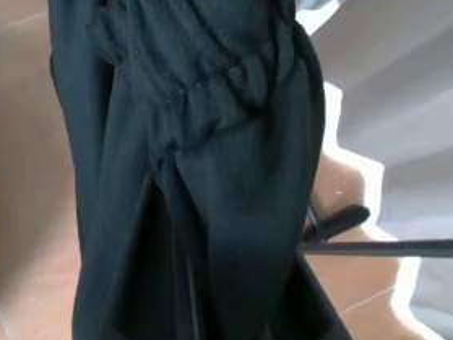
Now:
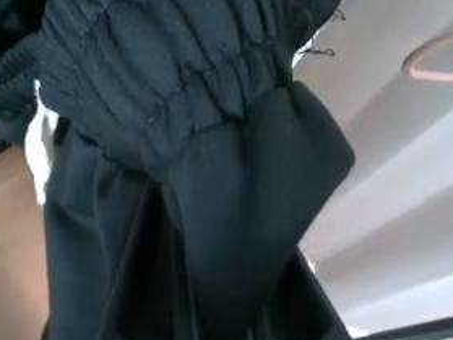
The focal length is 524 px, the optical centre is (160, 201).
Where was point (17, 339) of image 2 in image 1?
[56, 164]
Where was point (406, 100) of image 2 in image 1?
out of view
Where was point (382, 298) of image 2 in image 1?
[447, 218]
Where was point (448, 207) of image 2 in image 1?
out of view
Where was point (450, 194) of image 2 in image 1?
out of view
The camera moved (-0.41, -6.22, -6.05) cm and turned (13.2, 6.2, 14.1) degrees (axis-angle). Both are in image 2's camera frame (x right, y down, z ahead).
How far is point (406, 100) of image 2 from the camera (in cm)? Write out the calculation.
Match in image 1: out of view, so can't triangulate
Depth ≈ 75.8 cm
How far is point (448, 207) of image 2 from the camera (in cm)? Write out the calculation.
Match in image 1: out of view, so can't triangulate
Depth ≈ 81.2 cm
